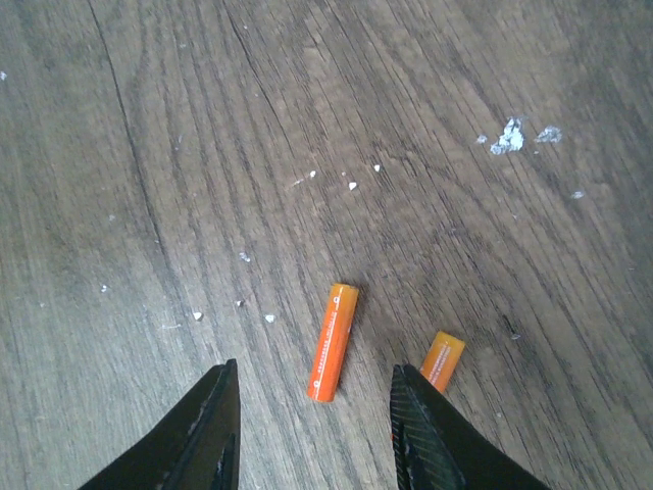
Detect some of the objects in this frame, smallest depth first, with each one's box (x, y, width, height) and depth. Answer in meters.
- orange cylindrical stick: [420, 332, 45, 61], 0.138 m
- orange cylindrical stick: [307, 284, 51, 118], 0.144 m

